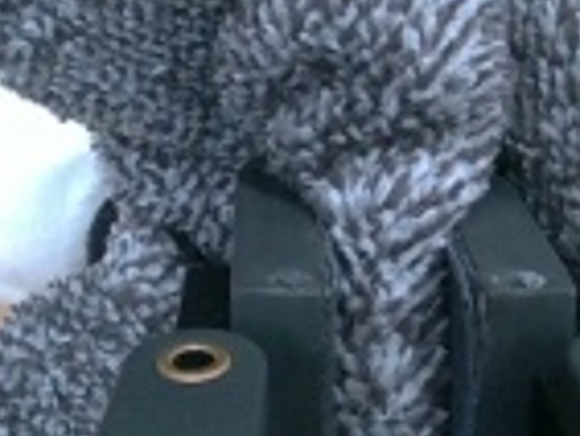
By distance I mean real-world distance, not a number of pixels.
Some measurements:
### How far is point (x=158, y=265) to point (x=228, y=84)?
approx. 0.8 inches

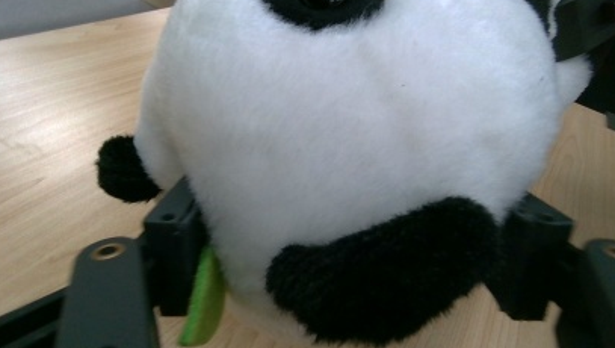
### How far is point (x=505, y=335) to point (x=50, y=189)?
approx. 10.8 inches

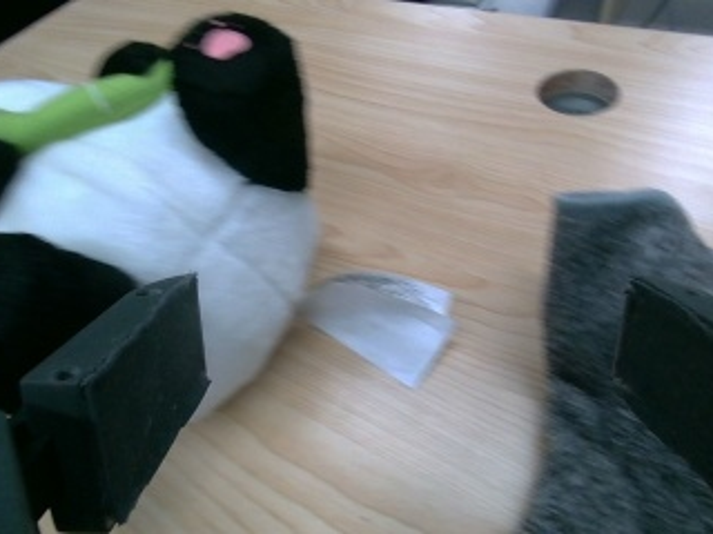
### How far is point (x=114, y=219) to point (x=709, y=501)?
approx. 8.1 inches

